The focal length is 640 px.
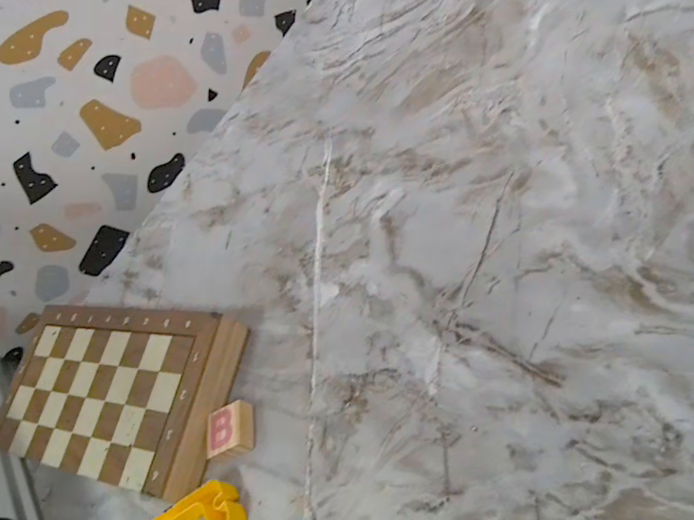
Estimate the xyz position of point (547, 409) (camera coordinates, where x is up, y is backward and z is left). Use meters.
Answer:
(-0.074, -0.324, -0.107)

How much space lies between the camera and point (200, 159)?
63.3 centimetres

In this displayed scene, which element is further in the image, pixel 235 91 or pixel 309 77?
pixel 235 91

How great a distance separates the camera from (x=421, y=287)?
1.349 feet

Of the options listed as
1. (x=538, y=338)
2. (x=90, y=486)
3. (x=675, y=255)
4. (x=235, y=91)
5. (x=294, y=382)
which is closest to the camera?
(x=675, y=255)

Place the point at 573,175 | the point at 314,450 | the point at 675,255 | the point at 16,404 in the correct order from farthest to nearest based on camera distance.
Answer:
the point at 16,404
the point at 314,450
the point at 573,175
the point at 675,255

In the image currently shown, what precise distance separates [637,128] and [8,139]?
0.551 meters

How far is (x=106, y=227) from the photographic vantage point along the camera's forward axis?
0.716 metres

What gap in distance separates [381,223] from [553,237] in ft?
0.436

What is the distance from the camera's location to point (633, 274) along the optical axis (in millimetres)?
325

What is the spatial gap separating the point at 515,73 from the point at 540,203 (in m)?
0.106

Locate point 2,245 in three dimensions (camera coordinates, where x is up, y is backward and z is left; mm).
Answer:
(12, -673, 324)

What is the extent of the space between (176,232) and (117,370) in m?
0.136

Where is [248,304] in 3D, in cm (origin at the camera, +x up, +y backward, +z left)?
(-3.2, -50.6, 7.1)

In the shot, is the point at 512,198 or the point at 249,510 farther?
the point at 249,510

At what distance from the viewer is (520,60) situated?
0.439 meters

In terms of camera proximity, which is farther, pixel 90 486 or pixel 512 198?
pixel 90 486

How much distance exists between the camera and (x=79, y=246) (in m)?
0.708

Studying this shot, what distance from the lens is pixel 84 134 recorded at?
0.665 meters

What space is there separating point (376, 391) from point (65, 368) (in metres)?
0.294

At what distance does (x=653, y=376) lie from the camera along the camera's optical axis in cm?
29.8

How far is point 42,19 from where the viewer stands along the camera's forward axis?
610 mm

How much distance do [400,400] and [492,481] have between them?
0.077 m
